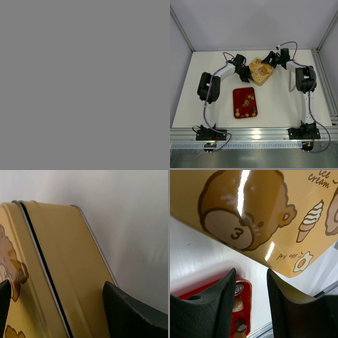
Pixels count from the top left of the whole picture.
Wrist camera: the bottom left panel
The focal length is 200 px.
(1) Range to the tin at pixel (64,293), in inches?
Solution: Around 5.2 in.
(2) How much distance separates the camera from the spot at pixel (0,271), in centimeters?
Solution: Roughly 16.3 cm.
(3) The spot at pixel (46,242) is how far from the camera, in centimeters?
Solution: Approximately 14.1 cm.
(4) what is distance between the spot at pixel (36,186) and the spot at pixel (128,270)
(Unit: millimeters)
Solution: Close to 160 mm.
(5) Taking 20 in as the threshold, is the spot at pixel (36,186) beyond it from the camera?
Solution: No.
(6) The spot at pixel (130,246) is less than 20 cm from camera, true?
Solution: Yes.
